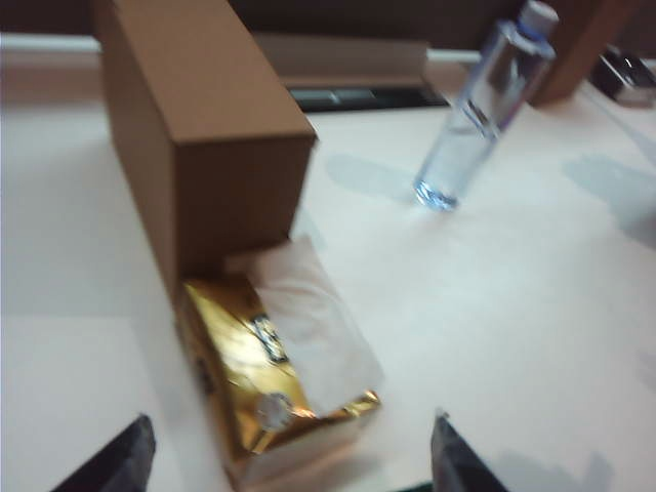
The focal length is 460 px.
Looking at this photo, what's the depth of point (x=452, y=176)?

Its depth is about 54.6 cm.

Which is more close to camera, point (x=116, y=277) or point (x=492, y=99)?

It's point (x=116, y=277).

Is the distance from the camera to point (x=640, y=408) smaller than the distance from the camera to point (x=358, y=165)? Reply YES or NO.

YES.

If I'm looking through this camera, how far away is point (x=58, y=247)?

I'd estimate 39.1 cm.

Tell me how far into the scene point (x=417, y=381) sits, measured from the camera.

Around 40.3 cm.

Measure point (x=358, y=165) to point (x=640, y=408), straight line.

roughly 40.3 cm

